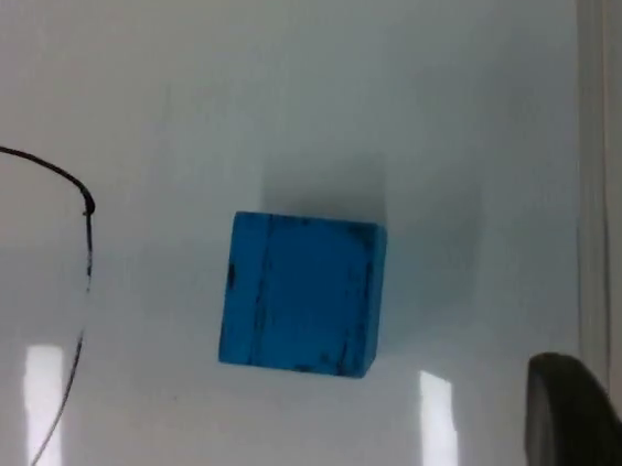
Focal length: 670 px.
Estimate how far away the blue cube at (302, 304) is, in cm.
21.8
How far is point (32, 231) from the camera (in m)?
0.293
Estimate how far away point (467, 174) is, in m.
0.267
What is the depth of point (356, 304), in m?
0.216
